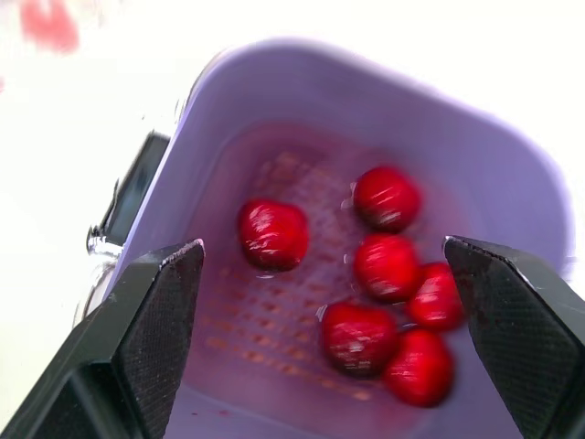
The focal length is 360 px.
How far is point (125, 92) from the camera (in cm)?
18.6
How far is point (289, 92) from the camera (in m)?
0.14
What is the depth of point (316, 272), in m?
0.17
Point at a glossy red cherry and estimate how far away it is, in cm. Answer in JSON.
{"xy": [272, 228], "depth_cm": 14.8}
